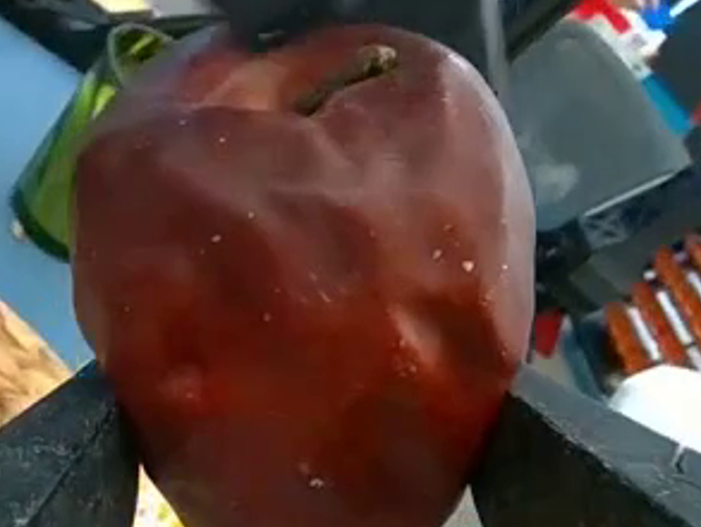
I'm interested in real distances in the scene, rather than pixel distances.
Distance (the spot at (x=120, y=185), the spot at (x=72, y=142)) = 32 cm
Distance (the spot at (x=111, y=5), the spot at (x=537, y=396)) = 59 cm
Distance (the spot at (x=10, y=116), the spot at (x=99, y=300)) = 41 cm
viewer distance to the spot at (x=350, y=489) = 9 cm
the spot at (x=120, y=185) z distance from camera = 8 cm
farther of the spot at (x=537, y=396) and the spot at (x=10, y=116) = the spot at (x=10, y=116)
sensor-to-spot at (x=99, y=300) distance = 8 cm
closest to lens, the spot at (x=72, y=142) or the spot at (x=111, y=5) = the spot at (x=72, y=142)
